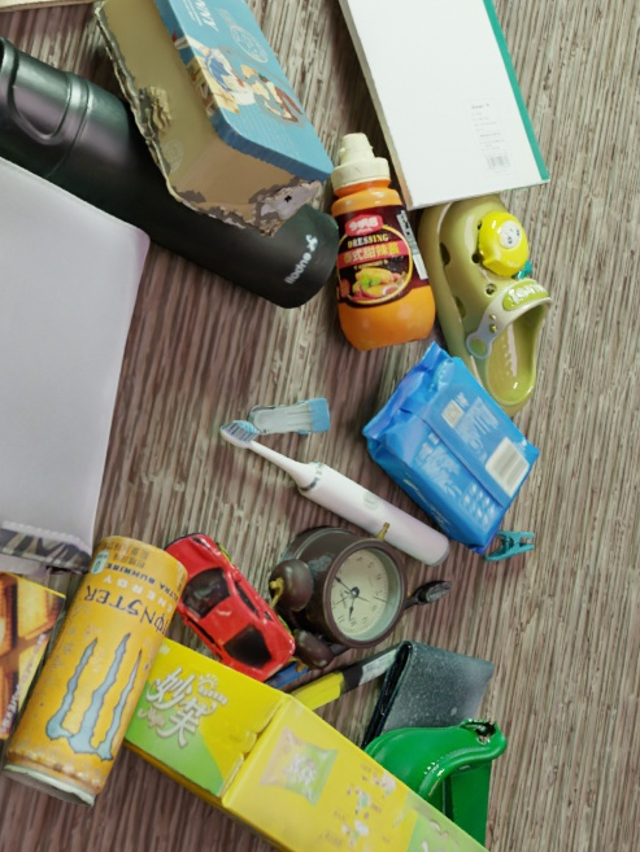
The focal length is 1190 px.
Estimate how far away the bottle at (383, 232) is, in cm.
82.8
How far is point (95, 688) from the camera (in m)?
0.657
